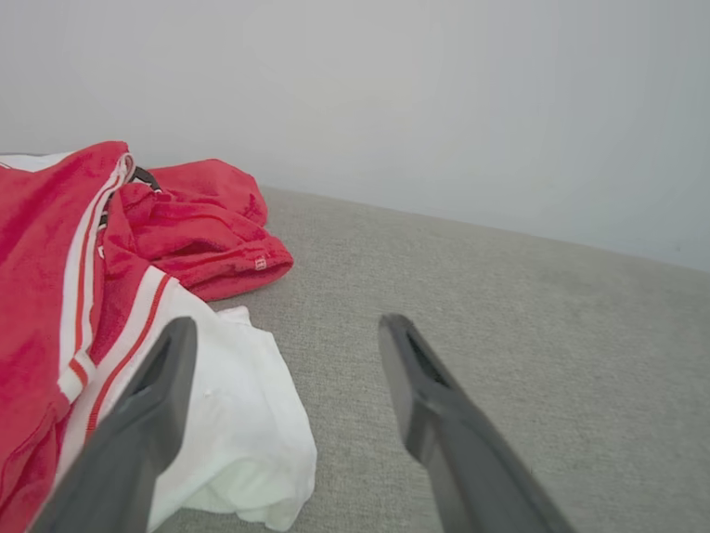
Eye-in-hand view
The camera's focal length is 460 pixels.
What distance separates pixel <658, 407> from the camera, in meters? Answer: 0.292
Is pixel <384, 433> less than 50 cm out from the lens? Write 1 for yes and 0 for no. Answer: 1
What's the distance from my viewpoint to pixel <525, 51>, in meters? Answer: 0.539
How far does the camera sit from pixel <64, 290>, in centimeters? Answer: 21.4
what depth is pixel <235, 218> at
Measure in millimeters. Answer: 282
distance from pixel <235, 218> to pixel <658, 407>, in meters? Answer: 0.278
